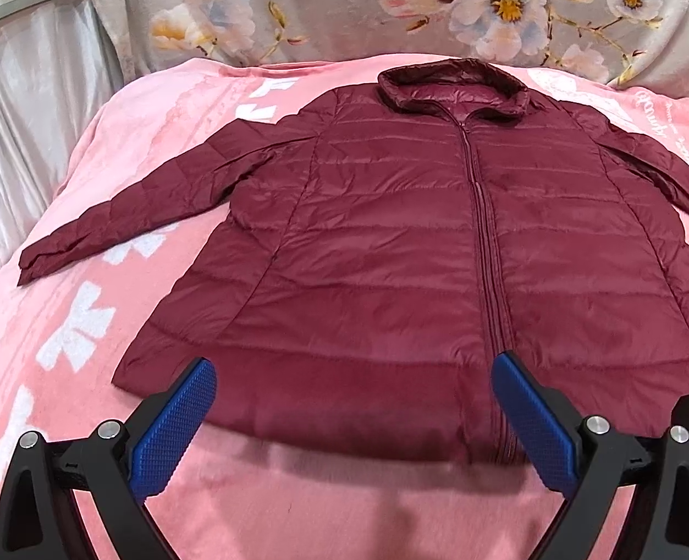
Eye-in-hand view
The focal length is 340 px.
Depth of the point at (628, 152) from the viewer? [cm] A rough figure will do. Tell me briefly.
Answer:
Looks like 31 centimetres.
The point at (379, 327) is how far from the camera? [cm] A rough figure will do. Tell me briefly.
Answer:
Roughly 20 centimetres.
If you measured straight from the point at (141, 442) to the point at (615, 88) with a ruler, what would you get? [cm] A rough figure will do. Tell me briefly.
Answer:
Estimated: 91 centimetres.
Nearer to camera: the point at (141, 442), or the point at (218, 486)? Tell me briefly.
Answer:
The point at (141, 442) is the nearer one.
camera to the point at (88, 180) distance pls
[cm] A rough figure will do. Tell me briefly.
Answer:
That's 48 centimetres.
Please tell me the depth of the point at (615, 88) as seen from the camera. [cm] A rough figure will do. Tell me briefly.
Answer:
Roughly 49 centimetres from the viewpoint.
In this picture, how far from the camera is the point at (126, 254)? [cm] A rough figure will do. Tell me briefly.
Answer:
Approximately 33 centimetres.
